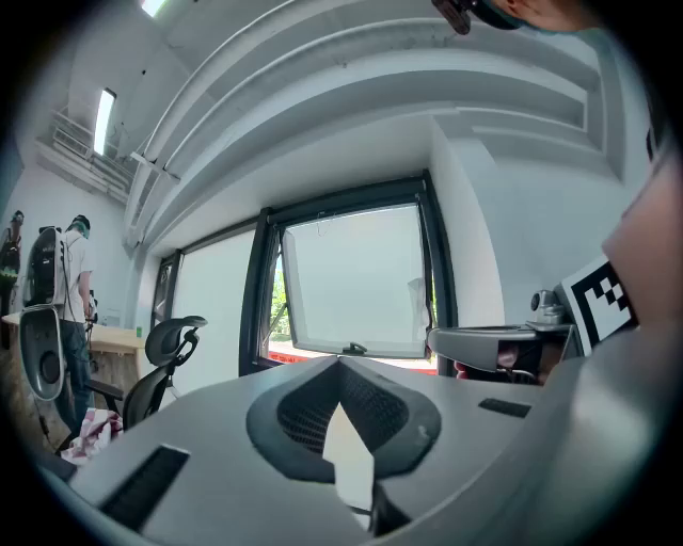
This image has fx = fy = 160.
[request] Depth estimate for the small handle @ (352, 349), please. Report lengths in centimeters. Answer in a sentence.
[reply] Along the camera's viewing axis, the small handle @ (352, 349) is 84.8 centimeters out.
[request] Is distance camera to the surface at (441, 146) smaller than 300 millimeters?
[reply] No
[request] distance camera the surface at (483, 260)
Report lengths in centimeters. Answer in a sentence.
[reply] The surface at (483, 260) is at a depth of 28.4 centimeters.
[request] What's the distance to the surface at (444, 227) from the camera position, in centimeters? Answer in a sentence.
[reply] Relative to the camera, the surface at (444, 227) sits at a depth of 52.5 centimeters.
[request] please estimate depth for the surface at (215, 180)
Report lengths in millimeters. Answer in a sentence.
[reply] From the lens, the surface at (215, 180) is about 747 millimeters away.
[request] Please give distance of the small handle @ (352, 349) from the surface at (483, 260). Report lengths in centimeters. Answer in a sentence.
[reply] Measured in 3D, the distance from the small handle @ (352, 349) to the surface at (483, 260) is 76.7 centimeters.
